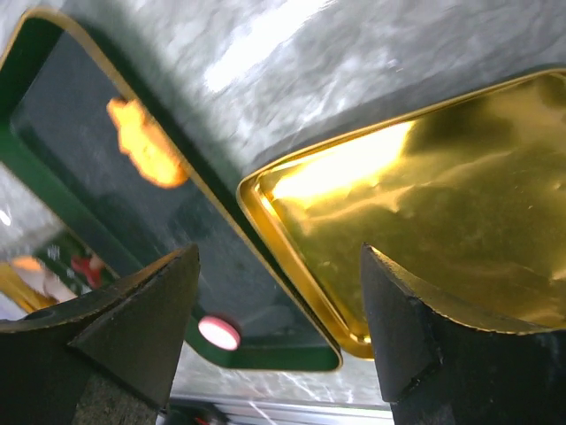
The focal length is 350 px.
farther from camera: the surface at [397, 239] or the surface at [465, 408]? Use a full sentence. Between the surface at [397, 239] and the surface at [465, 408], the object deeper in the scene is the surface at [397, 239].
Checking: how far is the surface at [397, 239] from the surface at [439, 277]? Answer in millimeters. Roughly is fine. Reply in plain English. Straight-line distance, the surface at [397, 239] to the surface at [439, 277]: 37 mm.
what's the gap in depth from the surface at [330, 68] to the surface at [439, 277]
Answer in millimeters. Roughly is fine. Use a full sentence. Depth-wise, the surface at [439, 277] exceeds the surface at [330, 68] by 50 mm.
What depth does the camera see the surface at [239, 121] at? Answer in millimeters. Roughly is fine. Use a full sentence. The z-distance from the camera to the surface at [239, 121] is 199 mm.
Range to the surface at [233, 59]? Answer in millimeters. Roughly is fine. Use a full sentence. The distance from the camera to the surface at [233, 59] is 177 mm.
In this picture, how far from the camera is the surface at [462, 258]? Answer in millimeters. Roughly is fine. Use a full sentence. The depth of the surface at [462, 258] is 196 mm.
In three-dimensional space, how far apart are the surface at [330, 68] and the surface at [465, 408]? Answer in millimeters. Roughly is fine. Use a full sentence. The 3D distance between the surface at [330, 68] and the surface at [465, 408] comes to 143 mm.
